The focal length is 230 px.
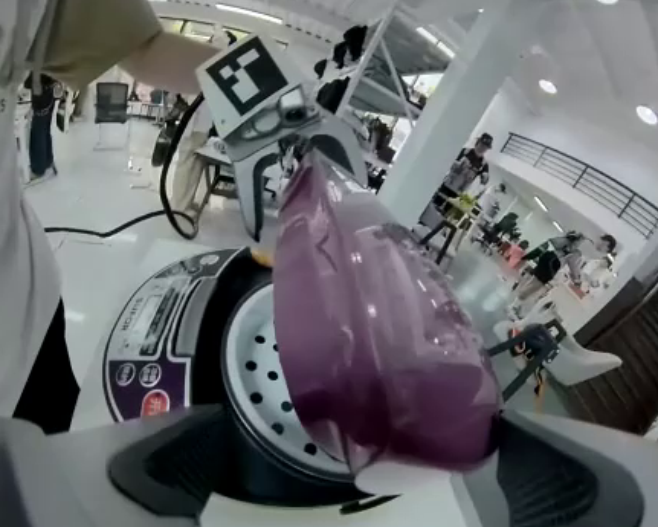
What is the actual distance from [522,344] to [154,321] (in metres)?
1.189

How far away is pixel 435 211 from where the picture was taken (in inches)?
56.67

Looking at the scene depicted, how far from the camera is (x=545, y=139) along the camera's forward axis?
3.981 m

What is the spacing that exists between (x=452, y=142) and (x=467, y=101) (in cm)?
24.8

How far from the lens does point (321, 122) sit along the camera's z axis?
228mm

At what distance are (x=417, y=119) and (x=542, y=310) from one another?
2.493 m

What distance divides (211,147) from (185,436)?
2.105 meters

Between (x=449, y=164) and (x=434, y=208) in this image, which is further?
(x=434, y=208)

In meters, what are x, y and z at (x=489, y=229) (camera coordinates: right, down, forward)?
(3.535, -0.857, 4.441)

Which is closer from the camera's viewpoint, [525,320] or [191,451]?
[191,451]

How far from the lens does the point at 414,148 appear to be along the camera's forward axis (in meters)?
1.220

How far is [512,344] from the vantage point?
0.768 m

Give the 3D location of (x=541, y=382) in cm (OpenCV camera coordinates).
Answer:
(99.4, 53.2, 71.7)

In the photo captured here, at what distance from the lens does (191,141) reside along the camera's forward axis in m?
1.558

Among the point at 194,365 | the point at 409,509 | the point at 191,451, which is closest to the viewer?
the point at 191,451

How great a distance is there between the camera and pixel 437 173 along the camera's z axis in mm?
1262

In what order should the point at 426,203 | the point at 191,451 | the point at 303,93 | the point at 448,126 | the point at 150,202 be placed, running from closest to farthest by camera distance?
the point at 191,451
the point at 303,93
the point at 448,126
the point at 426,203
the point at 150,202

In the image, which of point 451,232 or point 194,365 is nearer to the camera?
point 194,365

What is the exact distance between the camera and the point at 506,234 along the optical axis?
4.370 m

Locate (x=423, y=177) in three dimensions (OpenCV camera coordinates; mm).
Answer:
(545, -520, 1273)

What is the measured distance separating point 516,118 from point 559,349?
719.7 centimetres

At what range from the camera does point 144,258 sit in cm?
48.0

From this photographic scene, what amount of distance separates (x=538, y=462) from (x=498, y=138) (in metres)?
7.802
